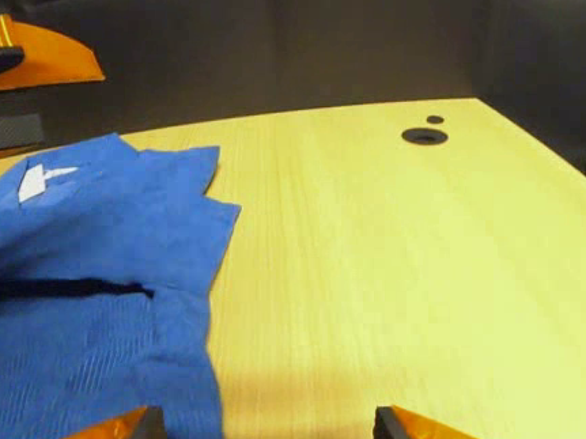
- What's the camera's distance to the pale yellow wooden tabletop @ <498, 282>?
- In camera coordinates, the pale yellow wooden tabletop @ <498, 282> has a depth of 25.9 cm.
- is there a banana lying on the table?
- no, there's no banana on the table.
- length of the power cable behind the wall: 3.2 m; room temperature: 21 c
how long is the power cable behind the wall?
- the power cable behind the wall is 3.2 m long.
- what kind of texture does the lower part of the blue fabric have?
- ribbed, with thin lines
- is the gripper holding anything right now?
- no, the gripper isn't holding anything.
